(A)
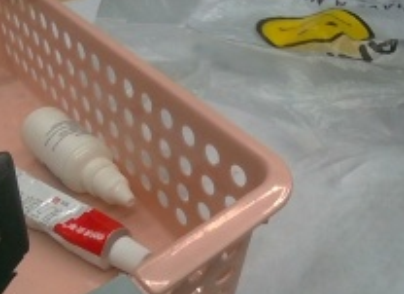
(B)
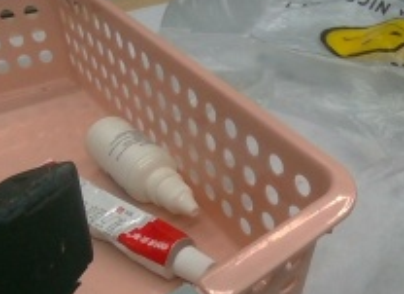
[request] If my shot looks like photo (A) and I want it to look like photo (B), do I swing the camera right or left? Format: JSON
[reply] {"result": "left"}
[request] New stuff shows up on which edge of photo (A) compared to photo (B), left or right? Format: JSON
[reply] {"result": "right"}
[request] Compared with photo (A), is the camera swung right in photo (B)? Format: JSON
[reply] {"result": "no"}
